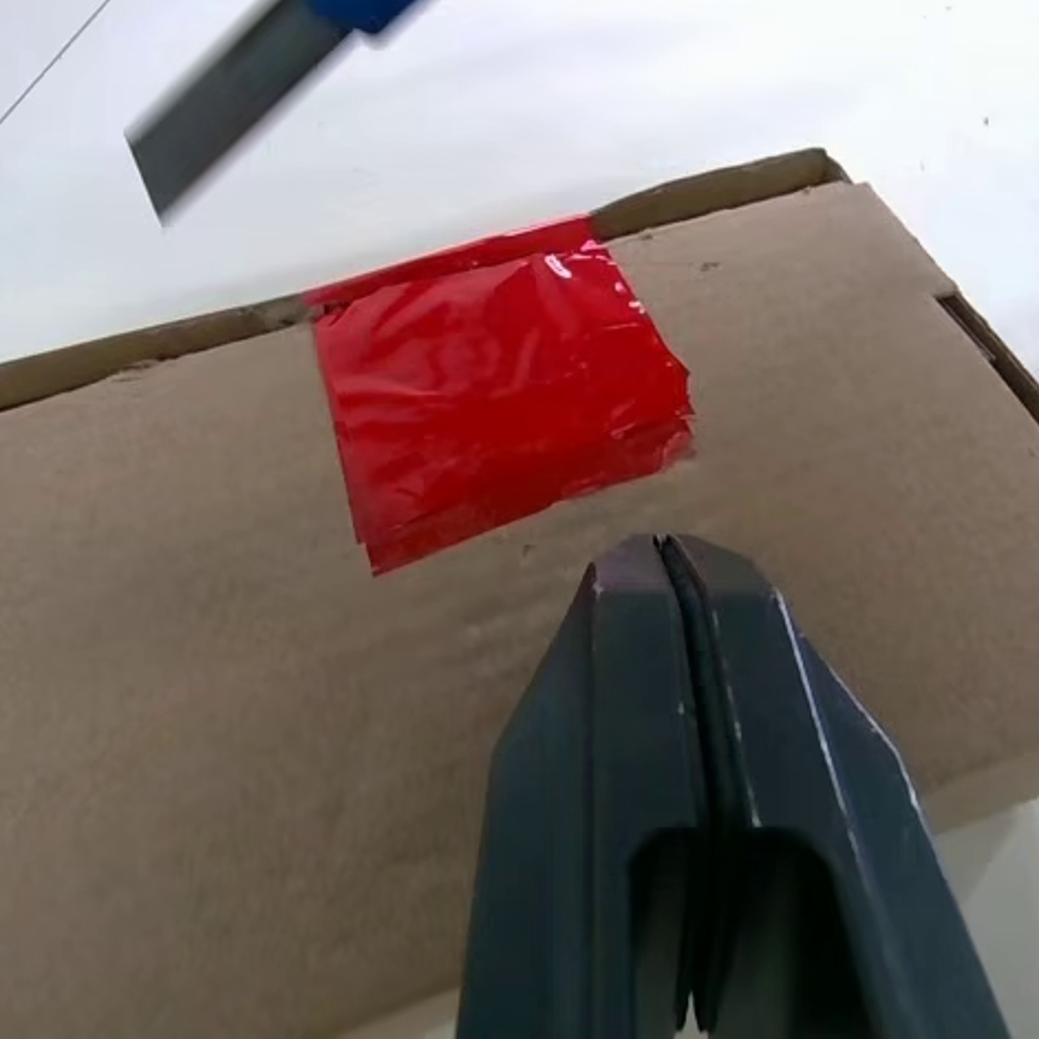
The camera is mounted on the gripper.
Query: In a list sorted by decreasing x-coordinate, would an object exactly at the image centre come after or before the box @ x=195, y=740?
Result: Before.
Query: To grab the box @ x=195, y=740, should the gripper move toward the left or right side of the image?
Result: Left.
